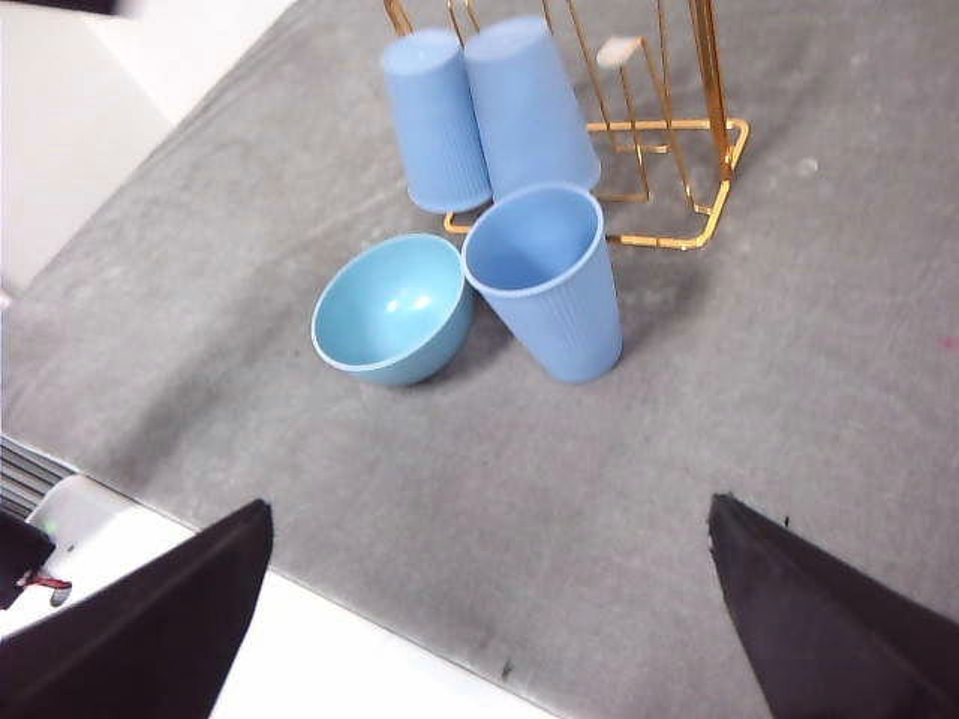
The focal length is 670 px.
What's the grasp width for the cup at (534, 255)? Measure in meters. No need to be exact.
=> 0.07 meters.
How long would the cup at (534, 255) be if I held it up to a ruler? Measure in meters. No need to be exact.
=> 0.12 meters.
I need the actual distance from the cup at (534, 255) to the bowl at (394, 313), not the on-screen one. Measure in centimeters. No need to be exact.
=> 14 centimeters.
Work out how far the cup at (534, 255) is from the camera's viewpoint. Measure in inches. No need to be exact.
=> 17 inches.
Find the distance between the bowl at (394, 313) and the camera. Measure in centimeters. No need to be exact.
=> 52 centimeters.
